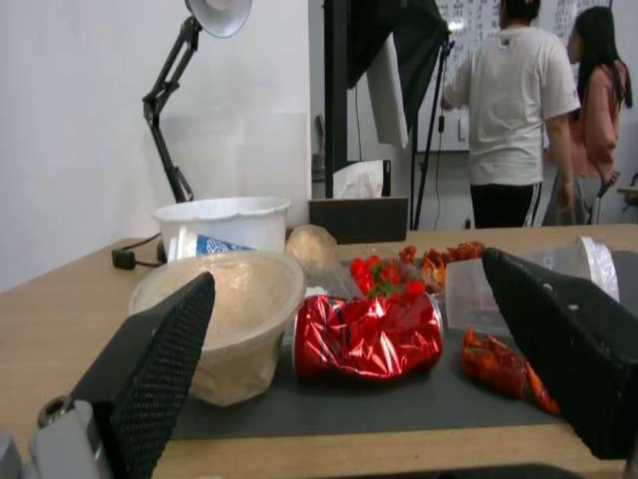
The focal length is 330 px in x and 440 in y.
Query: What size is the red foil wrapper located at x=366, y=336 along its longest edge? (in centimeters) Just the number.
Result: 12.8
